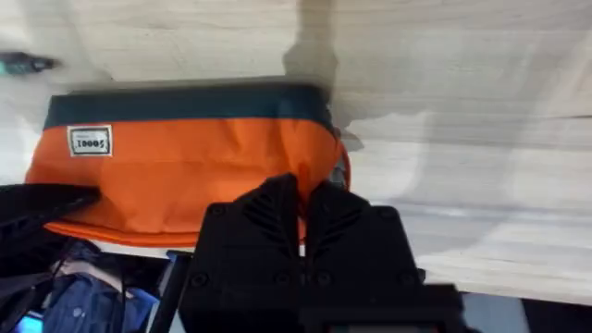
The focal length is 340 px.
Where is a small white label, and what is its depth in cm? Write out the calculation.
Location: (89, 138)
Edges: (90, 126), (90, 155)
Span in pixels = 155 - 126 = 29 px
True span ≈ 2.0 cm
Distance = focal length * true span / span in pixels = 340 * 2.0 / 29 = 23.4 cm
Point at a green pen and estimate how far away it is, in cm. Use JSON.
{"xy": [19, 64], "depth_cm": 22.9}
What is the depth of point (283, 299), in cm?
9.7
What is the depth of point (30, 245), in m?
0.218
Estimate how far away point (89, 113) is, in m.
0.231
